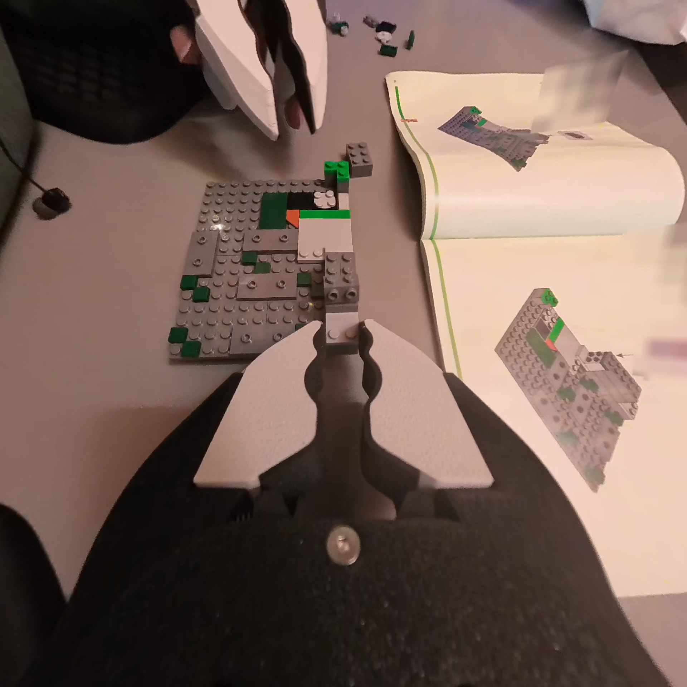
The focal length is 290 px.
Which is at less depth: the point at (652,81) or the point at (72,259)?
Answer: The point at (72,259)
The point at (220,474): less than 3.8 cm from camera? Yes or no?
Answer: No
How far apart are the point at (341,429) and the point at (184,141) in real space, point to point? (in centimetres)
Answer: 25.1 cm
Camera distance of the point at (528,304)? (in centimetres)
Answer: 17.9 cm
